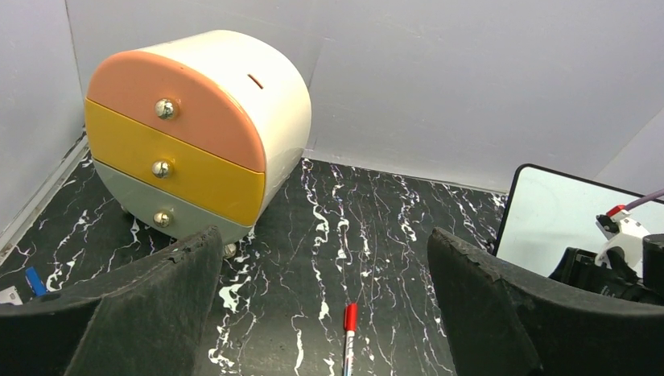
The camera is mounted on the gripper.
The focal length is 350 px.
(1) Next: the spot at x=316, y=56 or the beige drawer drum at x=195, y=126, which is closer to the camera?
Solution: The beige drawer drum at x=195, y=126.
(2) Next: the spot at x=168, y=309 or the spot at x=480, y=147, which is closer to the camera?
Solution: The spot at x=168, y=309.
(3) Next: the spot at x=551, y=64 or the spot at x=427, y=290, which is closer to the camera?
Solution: The spot at x=427, y=290.
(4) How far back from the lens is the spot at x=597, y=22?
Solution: 65.3 cm.
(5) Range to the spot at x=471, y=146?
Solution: 80.3 cm.
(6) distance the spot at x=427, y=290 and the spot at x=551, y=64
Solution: 52.3 cm.
